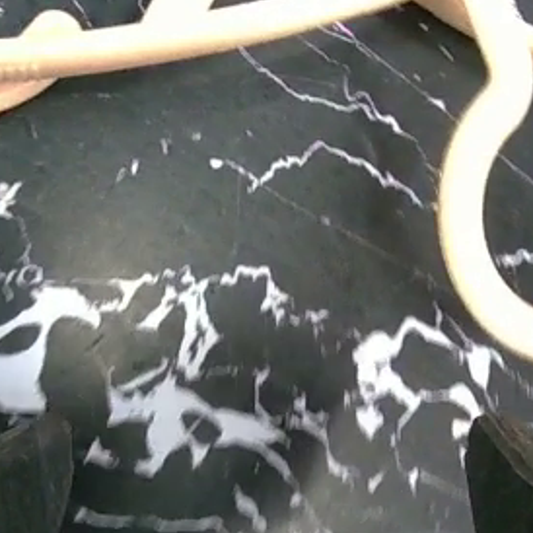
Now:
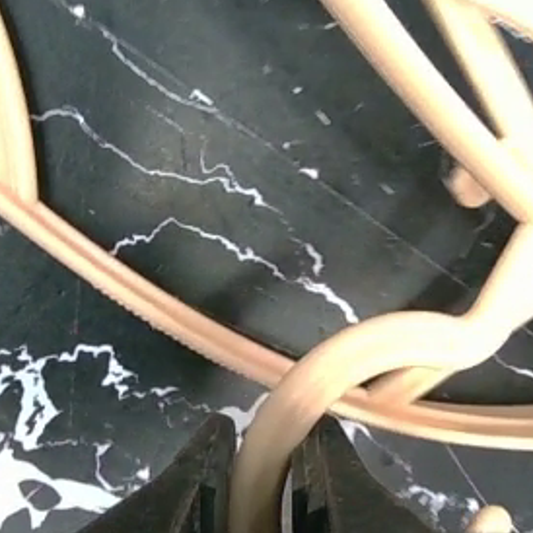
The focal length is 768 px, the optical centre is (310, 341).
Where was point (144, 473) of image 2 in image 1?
[301, 404]
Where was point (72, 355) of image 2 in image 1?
[233, 276]
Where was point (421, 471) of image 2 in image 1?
out of view
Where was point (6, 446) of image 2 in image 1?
[170, 373]
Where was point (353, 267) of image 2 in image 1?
hidden
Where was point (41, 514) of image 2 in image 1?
[202, 450]
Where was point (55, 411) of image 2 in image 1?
[216, 336]
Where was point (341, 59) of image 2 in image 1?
hidden
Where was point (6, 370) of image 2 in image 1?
[171, 292]
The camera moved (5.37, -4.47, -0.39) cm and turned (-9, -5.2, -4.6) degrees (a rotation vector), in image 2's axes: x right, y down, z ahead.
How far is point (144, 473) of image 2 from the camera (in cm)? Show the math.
In image 1: (301, 404)
Lens distortion: small
Without the rotation = (301, 404) rotated by (9, 5.2, 4.6) degrees = (371, 285)
Disparity in x = 371 - 144 = 227 px
Pixels from centre = 371 - 310 = 61 px
Depth = (focal length * move right - pixels from centre * move ahead) / disparity = (768 * 5.37 - 61 * (-0.39)) / 227 = (4124.16 - (-23.79)) / 227 = 4147.95 / 227 = 18.3 cm
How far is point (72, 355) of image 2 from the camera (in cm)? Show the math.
In image 1: (233, 276)
Lens distortion: small
Without the rotation = (233, 276) rotated by (9, 5.2, 4.6) degrees = (312, 149)
Disparity in x = 312 - 72 = 240 px
Pixels from centre = 312 - 310 = 2 px
Depth = (focal length * move right - pixels from centre * move ahead) / disparity = (768 * 5.37 - 2 * (-0.39)) / 240 = (4124.16 - (-0.78)) / 240 = 4124.94 / 240 = 17.2 cm
